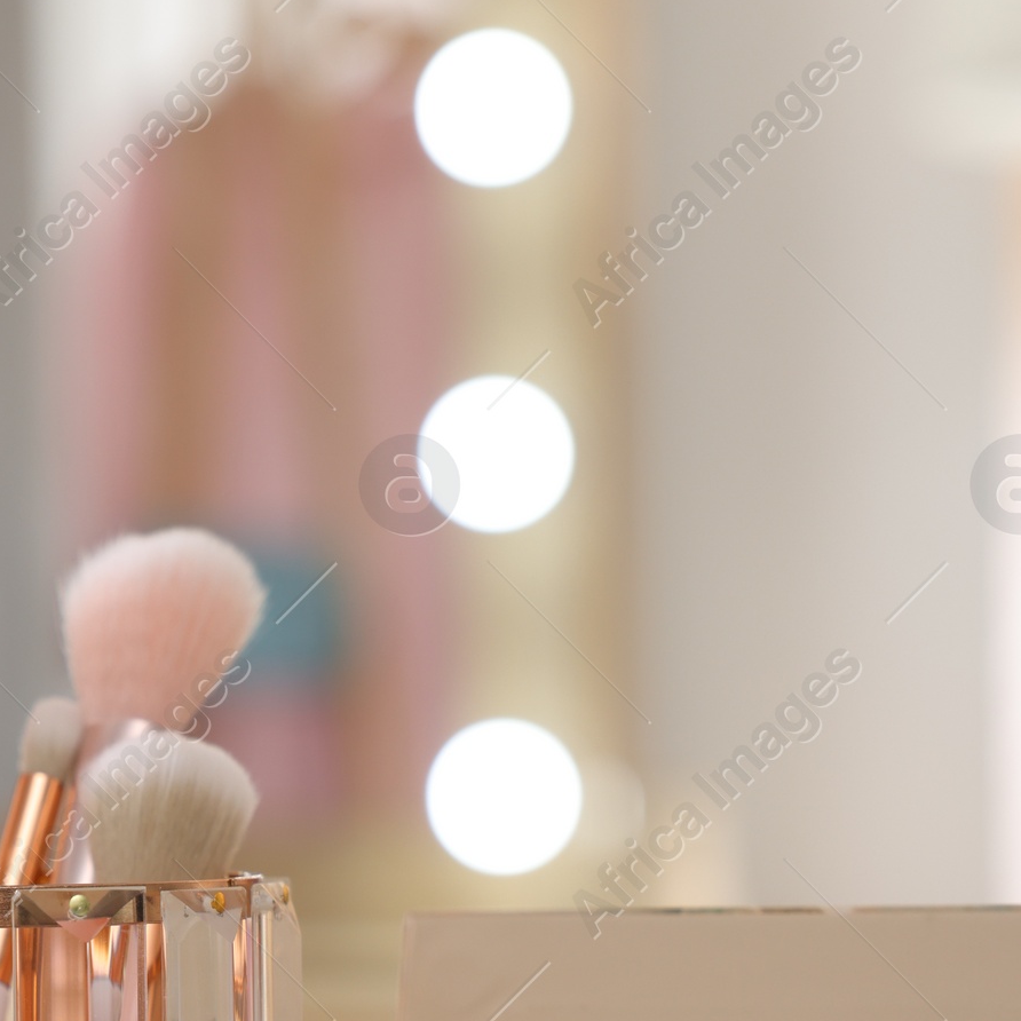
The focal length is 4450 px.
The true width of the makeup brush near x=151, y=639 is 2.9 cm.
